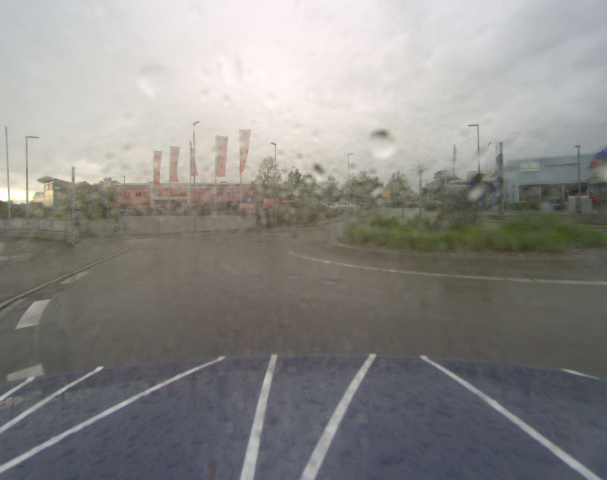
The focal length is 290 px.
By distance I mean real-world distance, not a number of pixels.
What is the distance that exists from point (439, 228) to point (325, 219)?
2101 cm

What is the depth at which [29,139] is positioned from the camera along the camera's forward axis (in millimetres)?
18513

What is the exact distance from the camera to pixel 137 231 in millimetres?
36822

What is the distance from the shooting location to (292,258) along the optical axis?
1027 cm

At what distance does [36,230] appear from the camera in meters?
16.9

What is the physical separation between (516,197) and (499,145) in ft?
52.0

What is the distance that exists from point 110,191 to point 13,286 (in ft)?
143

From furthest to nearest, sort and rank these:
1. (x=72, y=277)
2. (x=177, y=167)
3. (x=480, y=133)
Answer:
1. (x=177, y=167)
2. (x=480, y=133)
3. (x=72, y=277)

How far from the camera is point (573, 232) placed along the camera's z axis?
9539 mm

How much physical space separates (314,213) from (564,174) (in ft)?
98.4

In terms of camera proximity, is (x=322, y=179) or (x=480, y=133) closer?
(x=480, y=133)

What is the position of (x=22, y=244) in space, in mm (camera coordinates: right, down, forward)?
(-15615, 292, 14752)

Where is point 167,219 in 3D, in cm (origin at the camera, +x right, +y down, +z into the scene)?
(-1678, -245, 3402)

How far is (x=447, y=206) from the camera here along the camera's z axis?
1217cm

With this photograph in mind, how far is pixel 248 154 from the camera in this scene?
2803cm

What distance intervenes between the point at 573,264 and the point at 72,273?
1310cm

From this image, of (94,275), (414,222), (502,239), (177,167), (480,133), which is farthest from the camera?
(177,167)

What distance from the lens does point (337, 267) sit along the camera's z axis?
8.54 m

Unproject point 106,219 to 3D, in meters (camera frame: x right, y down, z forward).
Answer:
(-29.73, -3.00, 40.82)

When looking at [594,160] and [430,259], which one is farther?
[594,160]

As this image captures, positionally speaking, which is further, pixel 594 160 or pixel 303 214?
pixel 594 160

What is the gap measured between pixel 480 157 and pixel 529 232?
1892 cm

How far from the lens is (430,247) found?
8.91 meters
